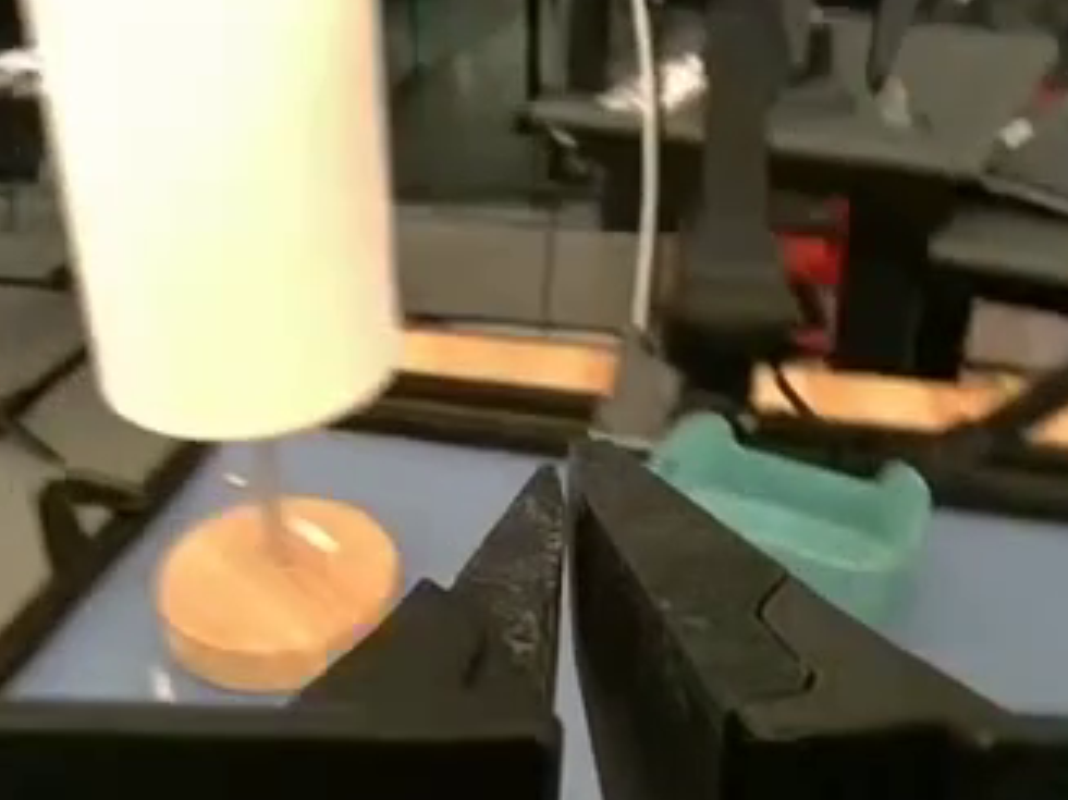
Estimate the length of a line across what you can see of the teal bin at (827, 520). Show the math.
True size: about 16.9 cm
Edges: (691, 415), (914, 563)
Apparent size = sqrt((914 - 691)^2 + (563 - 415)^2) = 268 px
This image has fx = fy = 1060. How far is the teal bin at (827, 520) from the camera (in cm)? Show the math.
Depth = focal length * true size / apparent size = 1060 * 16.9 / 268 = 66.8 cm
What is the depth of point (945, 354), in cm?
102.9
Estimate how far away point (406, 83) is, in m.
3.838
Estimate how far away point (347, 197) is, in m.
0.496
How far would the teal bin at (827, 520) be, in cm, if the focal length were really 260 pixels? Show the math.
Depth = focal length * true size / apparent size = 260 * 16.9 / 268 = 16.4 cm
